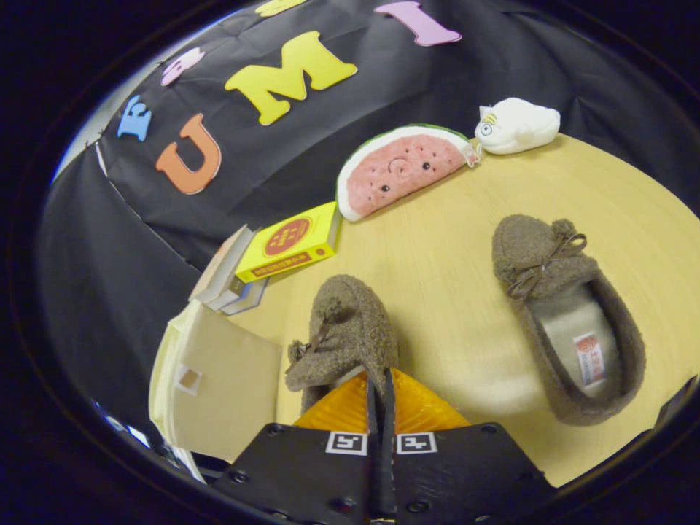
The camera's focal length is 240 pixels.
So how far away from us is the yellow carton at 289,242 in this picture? Estimated at 51.7 centimetres.
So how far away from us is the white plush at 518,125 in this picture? Estimated at 27.5 centimetres.
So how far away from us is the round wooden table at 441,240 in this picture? Estimated at 31.9 centimetres.
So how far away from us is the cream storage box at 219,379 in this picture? Estimated at 23.7 centimetres.
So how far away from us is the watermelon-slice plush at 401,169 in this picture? Estimated at 40.0 centimetres.
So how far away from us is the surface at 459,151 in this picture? Estimated at 36.5 centimetres.
